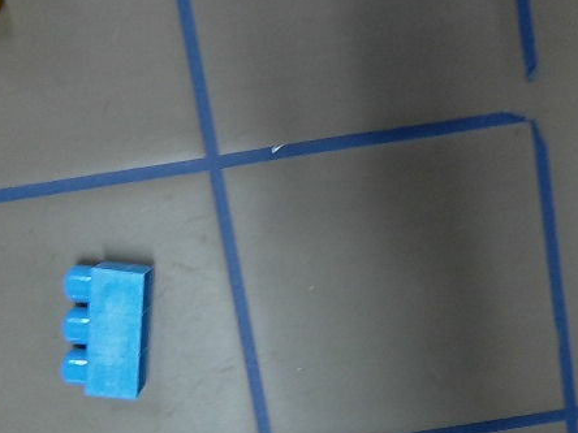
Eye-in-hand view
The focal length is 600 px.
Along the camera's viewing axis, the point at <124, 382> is 428 mm out.
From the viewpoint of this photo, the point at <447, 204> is 455 mm away.
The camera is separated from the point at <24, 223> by 447 mm.
